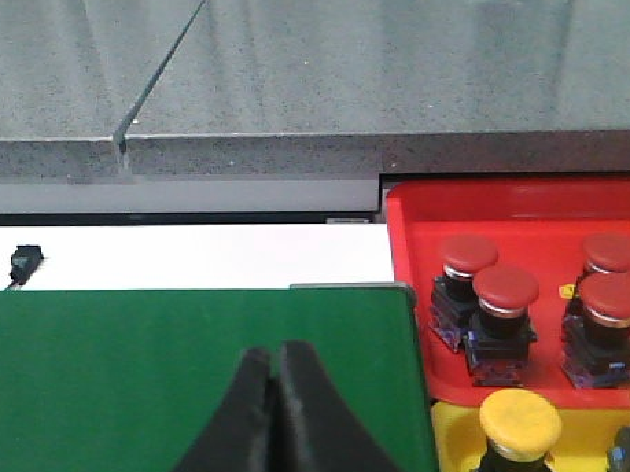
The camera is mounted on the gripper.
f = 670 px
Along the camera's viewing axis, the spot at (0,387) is 37 centimetres out.
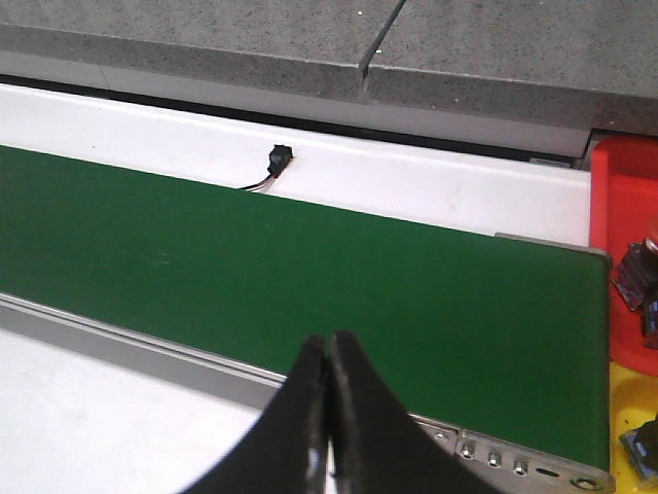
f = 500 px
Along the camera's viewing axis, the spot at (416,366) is 31 centimetres out.
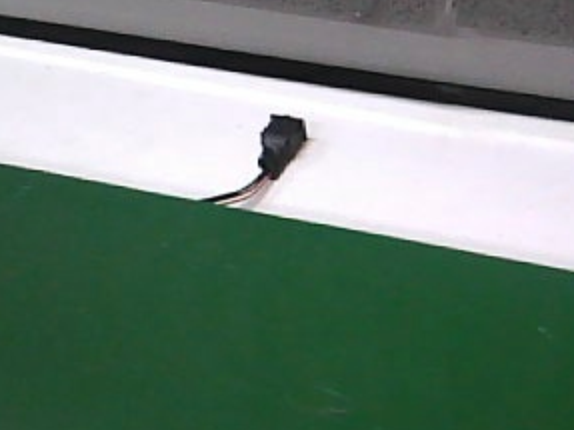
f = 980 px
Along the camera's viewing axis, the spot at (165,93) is 63 centimetres out.
